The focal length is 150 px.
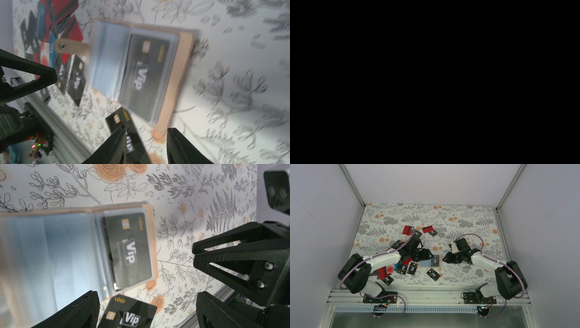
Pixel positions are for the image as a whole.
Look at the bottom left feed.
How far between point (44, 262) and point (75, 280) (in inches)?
1.34

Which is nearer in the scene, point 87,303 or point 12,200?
point 87,303

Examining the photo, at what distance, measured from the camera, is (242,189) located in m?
0.396

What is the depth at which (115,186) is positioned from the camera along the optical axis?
0.170 metres

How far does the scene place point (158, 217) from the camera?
0.708 ft

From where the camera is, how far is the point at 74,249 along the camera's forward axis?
0.487 ft

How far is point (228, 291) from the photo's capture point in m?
0.385

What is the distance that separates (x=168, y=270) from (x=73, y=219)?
0.157 meters

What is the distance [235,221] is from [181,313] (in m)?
0.281

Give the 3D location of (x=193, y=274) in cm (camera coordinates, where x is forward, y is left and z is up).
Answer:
(28.4, -9.2, -5.6)

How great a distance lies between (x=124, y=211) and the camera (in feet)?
0.556

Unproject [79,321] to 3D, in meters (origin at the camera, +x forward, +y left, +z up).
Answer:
(0.071, 0.032, -0.037)

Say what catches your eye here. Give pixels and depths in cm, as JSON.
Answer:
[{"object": "black Vip card", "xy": [131, 254], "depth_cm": 17.9}]

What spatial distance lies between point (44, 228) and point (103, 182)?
76 mm

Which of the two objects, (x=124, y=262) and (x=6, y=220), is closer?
(x=6, y=220)

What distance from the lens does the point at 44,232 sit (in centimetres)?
13.1

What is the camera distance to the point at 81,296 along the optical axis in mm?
81

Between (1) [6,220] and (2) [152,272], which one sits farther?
(2) [152,272]
